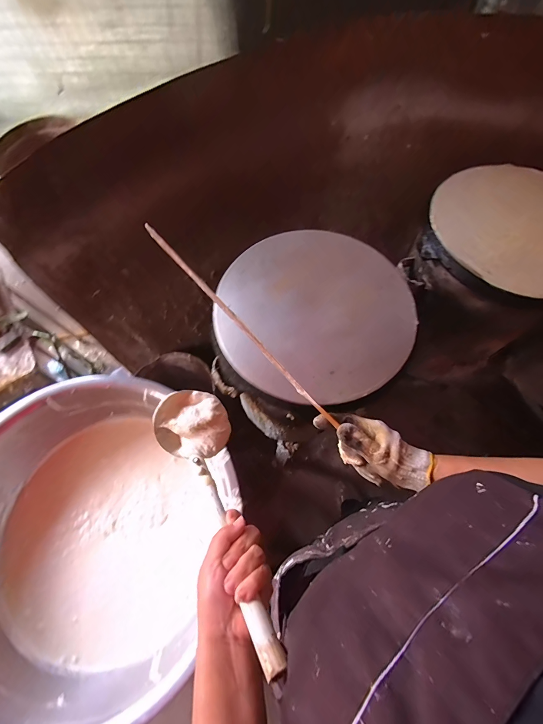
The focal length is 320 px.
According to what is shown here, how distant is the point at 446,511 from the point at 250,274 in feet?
1.718

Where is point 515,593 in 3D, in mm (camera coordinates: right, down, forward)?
(153, 145, 198)

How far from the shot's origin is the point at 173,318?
3.458 feet

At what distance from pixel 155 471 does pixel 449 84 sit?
133.8 centimetres

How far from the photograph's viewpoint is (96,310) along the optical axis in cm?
84.7

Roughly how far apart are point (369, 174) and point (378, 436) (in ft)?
3.287

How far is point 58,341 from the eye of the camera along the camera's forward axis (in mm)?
1240

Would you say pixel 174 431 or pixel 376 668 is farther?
pixel 174 431

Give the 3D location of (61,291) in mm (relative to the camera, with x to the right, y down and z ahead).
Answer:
(-492, -165, 740)

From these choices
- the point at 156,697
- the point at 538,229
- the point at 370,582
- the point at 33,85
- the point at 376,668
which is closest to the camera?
the point at 376,668

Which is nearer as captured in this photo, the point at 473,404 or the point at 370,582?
the point at 370,582

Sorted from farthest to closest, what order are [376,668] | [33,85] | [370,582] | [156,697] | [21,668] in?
1. [33,85]
2. [21,668]
3. [156,697]
4. [370,582]
5. [376,668]

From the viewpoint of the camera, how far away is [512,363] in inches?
44.55

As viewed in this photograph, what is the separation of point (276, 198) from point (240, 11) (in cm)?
49.3

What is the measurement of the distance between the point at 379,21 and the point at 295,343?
824 millimetres

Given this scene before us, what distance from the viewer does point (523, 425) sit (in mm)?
1320

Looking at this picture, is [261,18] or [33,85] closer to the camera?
[261,18]

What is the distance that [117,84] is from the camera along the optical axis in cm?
107.9

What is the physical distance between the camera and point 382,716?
0.584 ft

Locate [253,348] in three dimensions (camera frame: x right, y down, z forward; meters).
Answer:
(-0.032, -0.025, 0.570)

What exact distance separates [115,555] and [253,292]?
1.954 feet

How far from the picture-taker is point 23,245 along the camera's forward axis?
609 millimetres

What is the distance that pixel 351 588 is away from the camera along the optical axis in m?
0.253
